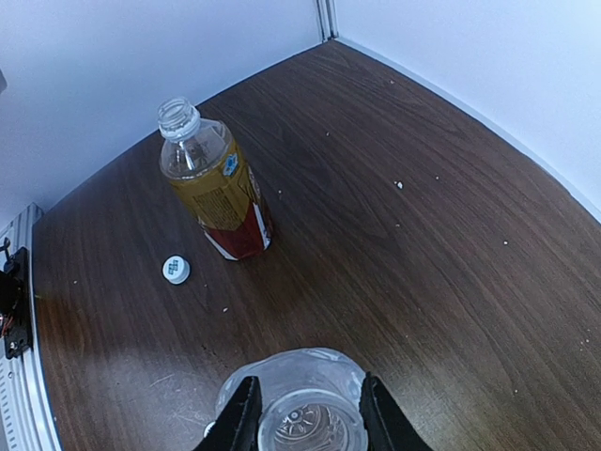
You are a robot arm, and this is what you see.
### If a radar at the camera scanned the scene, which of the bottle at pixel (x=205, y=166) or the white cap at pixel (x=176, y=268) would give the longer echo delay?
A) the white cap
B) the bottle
A

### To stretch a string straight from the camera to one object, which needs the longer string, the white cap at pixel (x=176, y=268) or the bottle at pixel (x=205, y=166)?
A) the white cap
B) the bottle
A

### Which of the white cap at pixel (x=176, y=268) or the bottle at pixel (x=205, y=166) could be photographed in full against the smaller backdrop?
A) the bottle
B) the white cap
B

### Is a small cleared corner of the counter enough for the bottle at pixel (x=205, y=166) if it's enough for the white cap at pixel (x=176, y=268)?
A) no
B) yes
A

